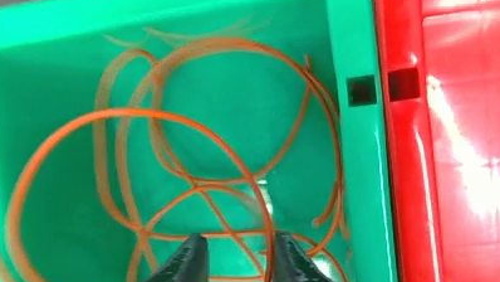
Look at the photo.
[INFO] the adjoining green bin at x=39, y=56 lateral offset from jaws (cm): left: 6.3
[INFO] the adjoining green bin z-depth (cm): 15.5
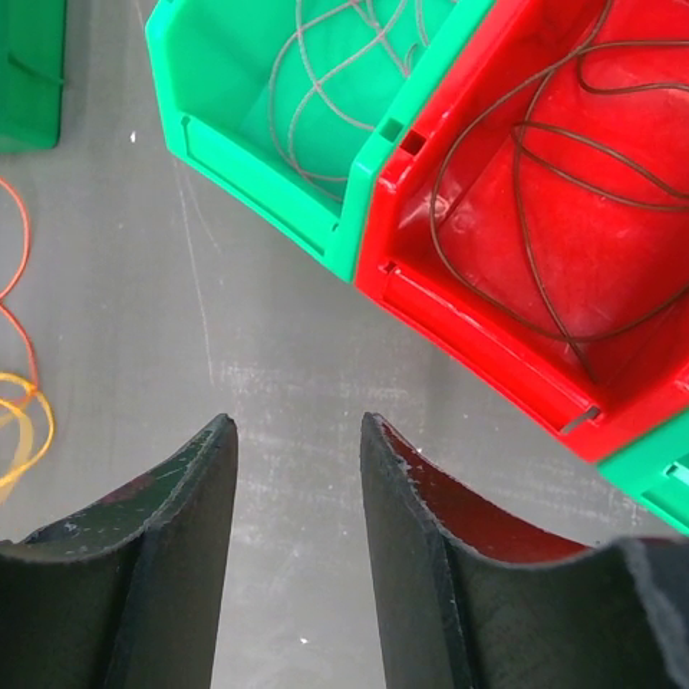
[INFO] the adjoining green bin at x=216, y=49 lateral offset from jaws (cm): left: 3.9
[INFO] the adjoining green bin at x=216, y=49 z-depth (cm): 25.2
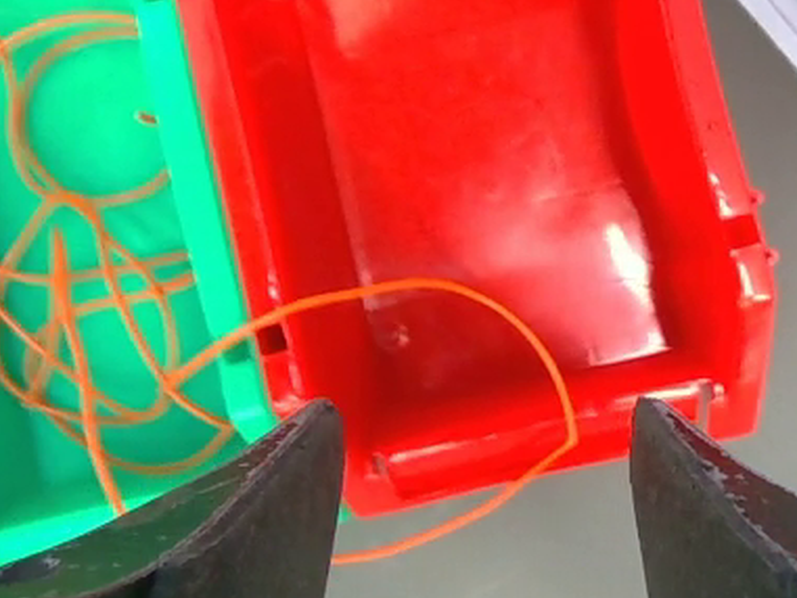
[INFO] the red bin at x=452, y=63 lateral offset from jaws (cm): left: 1.3
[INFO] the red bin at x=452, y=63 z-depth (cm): 26.7
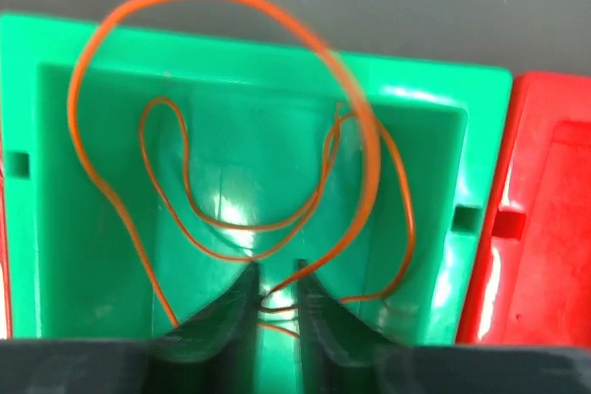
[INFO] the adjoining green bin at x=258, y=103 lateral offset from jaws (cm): left: 0.8
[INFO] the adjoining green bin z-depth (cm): 16.4
